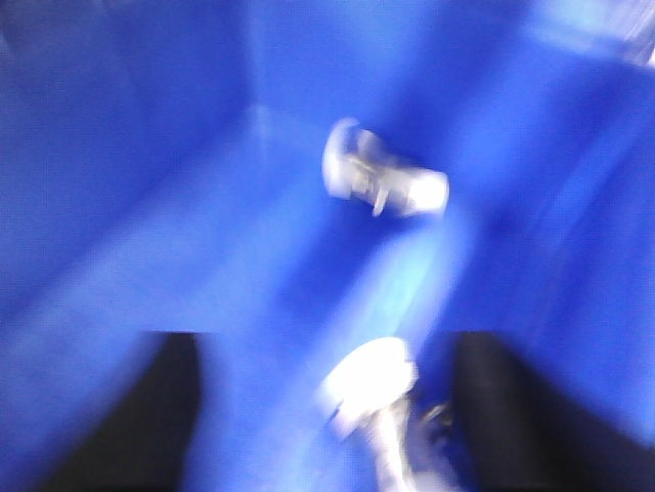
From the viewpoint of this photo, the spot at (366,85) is 39.0 centimeters away.
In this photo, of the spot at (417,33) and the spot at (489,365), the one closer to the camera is the spot at (489,365).
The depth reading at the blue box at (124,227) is 36.6 centimeters.
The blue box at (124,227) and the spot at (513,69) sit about 28.9 centimeters from each other.
